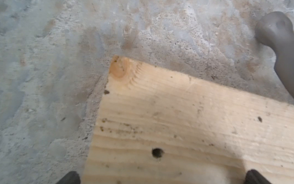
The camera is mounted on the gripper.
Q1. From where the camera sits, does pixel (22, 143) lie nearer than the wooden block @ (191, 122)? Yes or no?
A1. no

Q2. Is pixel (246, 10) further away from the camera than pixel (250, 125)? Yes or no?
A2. yes

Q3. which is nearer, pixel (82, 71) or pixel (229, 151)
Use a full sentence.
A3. Between pixel (82, 71) and pixel (229, 151), the lens is nearest to pixel (229, 151).

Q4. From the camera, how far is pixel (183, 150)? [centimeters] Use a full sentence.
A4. Looking through the camera, pixel (183, 150) is about 9.0 cm away.

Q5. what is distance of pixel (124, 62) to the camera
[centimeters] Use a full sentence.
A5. Along the camera's viewing axis, pixel (124, 62) is 9.2 cm out.

